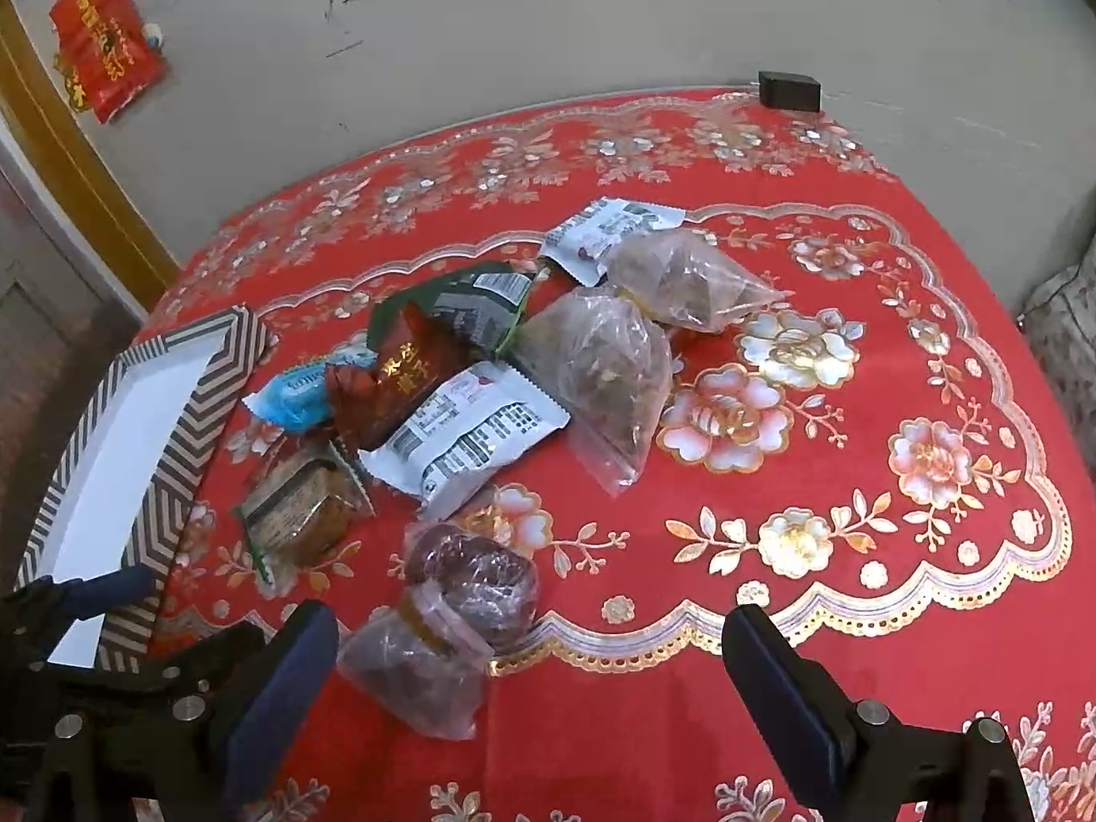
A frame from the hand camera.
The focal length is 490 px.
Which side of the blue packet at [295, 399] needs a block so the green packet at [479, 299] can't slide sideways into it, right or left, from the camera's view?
right
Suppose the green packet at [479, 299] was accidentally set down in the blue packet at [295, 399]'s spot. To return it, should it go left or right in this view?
right
